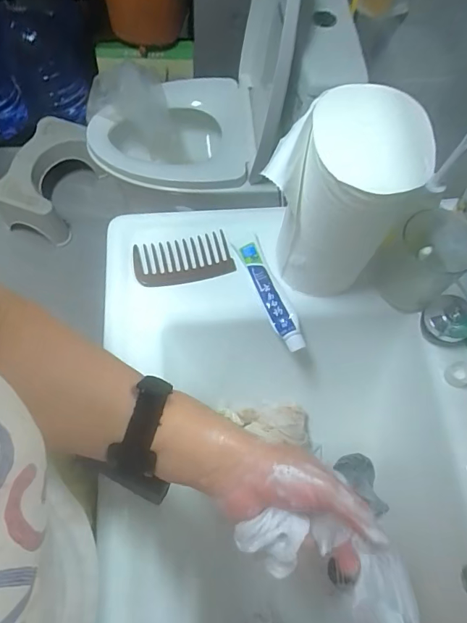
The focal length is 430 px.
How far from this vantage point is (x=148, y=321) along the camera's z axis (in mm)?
506

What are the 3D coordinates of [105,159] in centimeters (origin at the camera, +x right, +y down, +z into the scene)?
(-36.5, -42.7, 122.0)

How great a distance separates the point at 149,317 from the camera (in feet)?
1.66

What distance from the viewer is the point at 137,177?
115.0 cm

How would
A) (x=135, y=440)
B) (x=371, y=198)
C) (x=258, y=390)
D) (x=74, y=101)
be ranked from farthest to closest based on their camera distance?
(x=74, y=101) → (x=258, y=390) → (x=371, y=198) → (x=135, y=440)

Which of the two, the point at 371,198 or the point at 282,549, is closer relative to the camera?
the point at 282,549

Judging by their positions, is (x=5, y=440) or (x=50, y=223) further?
(x=50, y=223)

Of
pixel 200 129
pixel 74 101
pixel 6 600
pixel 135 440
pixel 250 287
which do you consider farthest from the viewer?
pixel 74 101

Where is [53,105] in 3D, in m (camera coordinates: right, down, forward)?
(-0.679, -0.768, 1.616)

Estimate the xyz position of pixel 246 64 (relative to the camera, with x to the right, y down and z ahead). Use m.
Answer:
(0.035, -0.728, 1.320)

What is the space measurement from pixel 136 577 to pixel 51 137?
1.54 metres

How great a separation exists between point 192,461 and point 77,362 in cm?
11.1

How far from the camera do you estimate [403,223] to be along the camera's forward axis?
0.49m

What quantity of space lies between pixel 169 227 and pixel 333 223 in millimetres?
235

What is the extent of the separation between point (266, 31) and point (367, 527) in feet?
4.08

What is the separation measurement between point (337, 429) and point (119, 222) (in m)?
0.40

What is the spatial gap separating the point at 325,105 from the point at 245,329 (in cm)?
24.6

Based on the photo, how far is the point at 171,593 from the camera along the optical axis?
42.2 cm

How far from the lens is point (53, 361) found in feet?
0.95

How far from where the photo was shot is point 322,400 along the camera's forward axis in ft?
1.93

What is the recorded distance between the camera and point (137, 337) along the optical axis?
1.662 feet

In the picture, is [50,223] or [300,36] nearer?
[300,36]

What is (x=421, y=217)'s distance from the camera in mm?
491
